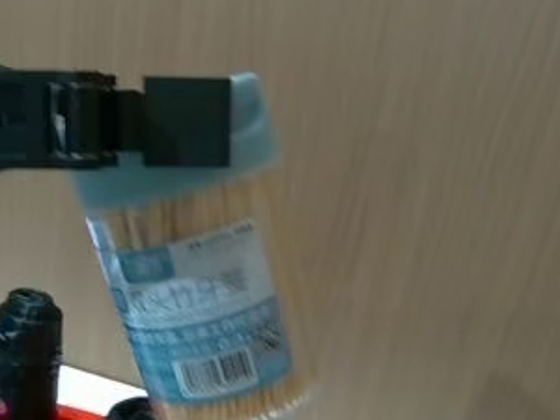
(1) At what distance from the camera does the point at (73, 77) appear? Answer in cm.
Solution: 13.4 centimetres
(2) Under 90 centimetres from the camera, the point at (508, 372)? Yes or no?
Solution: Yes
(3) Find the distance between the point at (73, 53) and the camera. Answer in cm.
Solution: 60.7 centimetres
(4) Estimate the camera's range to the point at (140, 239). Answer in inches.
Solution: 6.4 inches
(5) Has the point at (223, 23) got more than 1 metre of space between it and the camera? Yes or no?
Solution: No
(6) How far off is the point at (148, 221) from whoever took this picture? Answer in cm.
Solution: 16.0 centimetres
